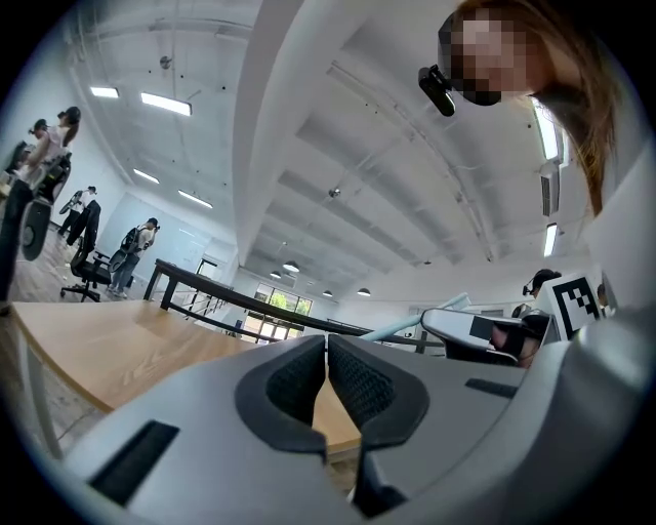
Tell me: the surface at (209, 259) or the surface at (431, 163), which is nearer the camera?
The surface at (431, 163).
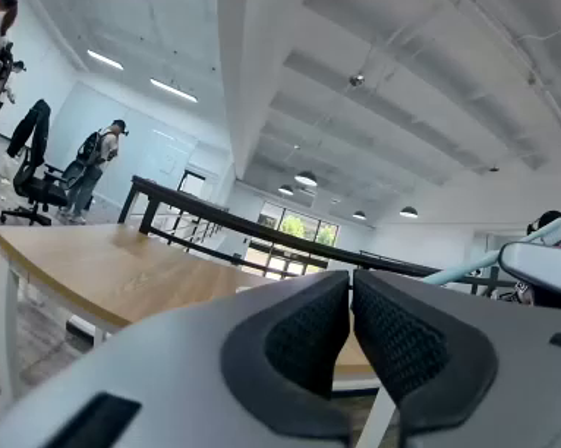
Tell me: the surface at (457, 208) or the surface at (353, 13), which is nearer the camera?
The surface at (353, 13).
